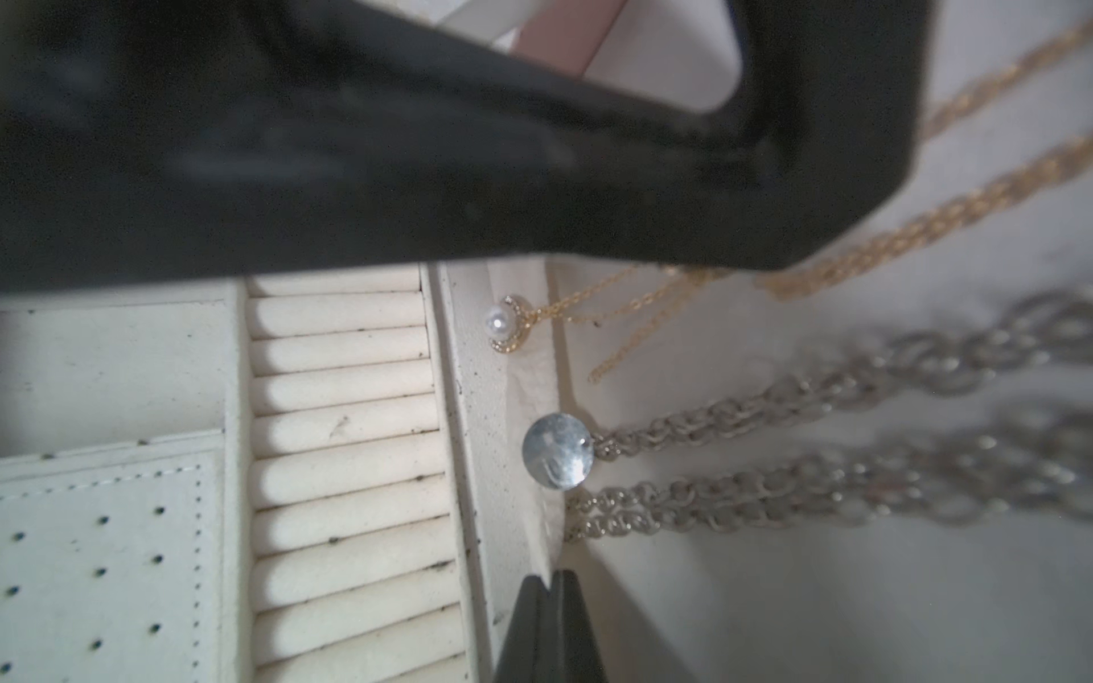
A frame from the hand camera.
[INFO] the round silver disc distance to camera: 9 centimeters.
